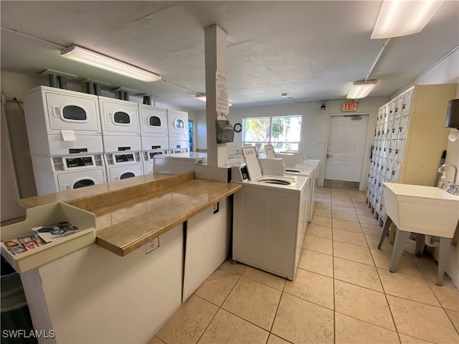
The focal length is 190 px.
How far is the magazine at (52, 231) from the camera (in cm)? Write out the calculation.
Edge pixels: (36, 235), (78, 227)
True size ≈ 21.5 cm
Size in the image = √((78 - 36)² + (235 - 227)²) = 43 px
Distance = focal length · true size / size in the image = 190 · 21.5 / 43 = 95.0 cm
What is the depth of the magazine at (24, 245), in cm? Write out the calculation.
Edge pixels: (6, 249), (45, 241)
True size ≈ 17.5 cm
Size in the image = √((45 - 6)² + (249 - 241)²) = 40 px
Distance = focal length · true size / size in the image = 190 · 17.5 / 40 = 83.1 cm
